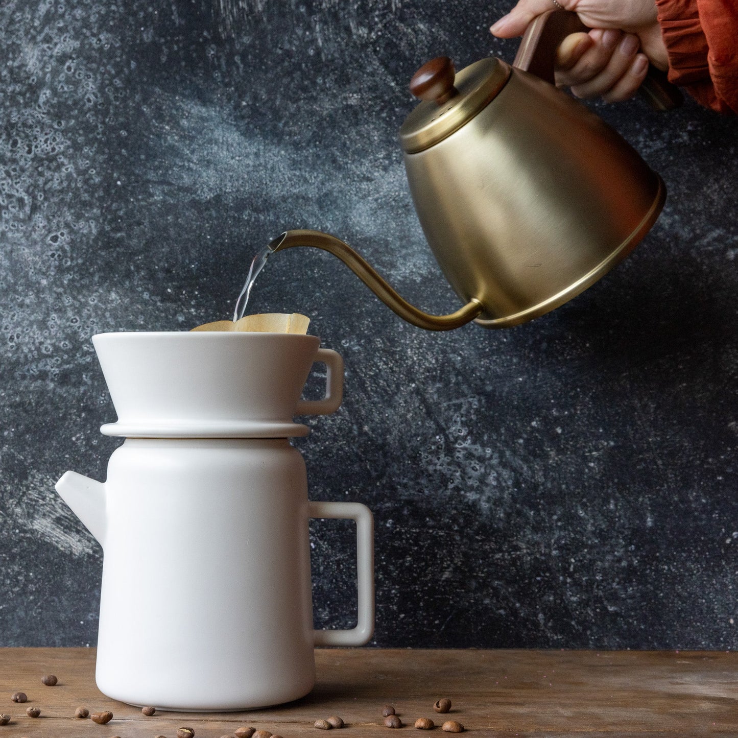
For this image, determine the depth of the white ceramic pot. Report lengths in metres.
0.635 m

How far apart are the white ceramic pour over dripper at pixel (x=214, y=384) and the paper coffee filter at pixel (x=263, y=323) in real space, point to point? Report lengths in metres.
0.090 m

For this image, is the paper coffee filter less than 2 m away from the camera? Answer yes or no.
yes

Tell me how far it is between the kettle gooseneck spout at pixel (x=378, y=281) and the white ceramic pot at pixel (x=210, y=567). Report lengths in metres.
0.191 m

So how far away from us is point (x=292, y=631) in this picture? Report lengths in metres.
0.652 m

What's the camera depth reading for the brass kettle at pixel (x=514, y=187)? Report lengths in metres.
0.673 m

